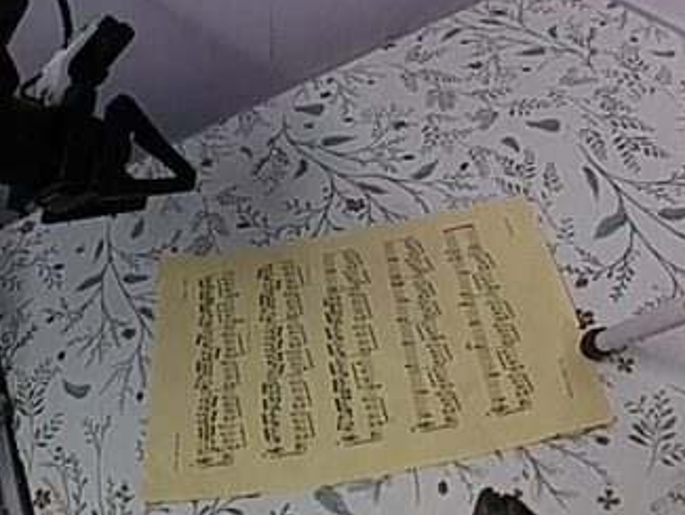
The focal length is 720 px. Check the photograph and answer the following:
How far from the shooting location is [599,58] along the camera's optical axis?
660 mm

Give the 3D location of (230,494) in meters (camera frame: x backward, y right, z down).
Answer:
(-0.424, -0.065, 0.147)

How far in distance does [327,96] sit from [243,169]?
0.413 ft

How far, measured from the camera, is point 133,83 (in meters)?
0.705

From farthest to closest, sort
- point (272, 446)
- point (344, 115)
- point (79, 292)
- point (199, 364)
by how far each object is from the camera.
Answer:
point (344, 115) → point (79, 292) → point (199, 364) → point (272, 446)

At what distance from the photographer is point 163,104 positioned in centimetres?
73.8

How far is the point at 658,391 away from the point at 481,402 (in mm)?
113

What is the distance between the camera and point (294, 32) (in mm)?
763

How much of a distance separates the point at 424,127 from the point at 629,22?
27.2 cm

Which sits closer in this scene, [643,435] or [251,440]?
[643,435]

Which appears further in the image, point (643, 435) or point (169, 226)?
point (169, 226)

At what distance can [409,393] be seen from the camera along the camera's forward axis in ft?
1.491

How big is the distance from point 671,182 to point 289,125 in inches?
13.88

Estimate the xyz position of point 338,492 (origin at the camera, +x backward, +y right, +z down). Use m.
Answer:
(-0.415, 0.000, 0.140)

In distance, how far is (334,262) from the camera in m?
0.544

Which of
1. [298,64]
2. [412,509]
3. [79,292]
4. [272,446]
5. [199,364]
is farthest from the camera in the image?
[298,64]

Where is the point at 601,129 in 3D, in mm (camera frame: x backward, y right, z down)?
(-589, 226, -104)

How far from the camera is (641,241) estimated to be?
1.635 feet

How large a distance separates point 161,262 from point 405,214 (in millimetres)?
202

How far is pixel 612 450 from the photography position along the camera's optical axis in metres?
0.399

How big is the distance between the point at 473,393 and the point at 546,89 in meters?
0.325

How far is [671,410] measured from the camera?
0.406 m

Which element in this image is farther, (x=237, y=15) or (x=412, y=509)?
(x=237, y=15)
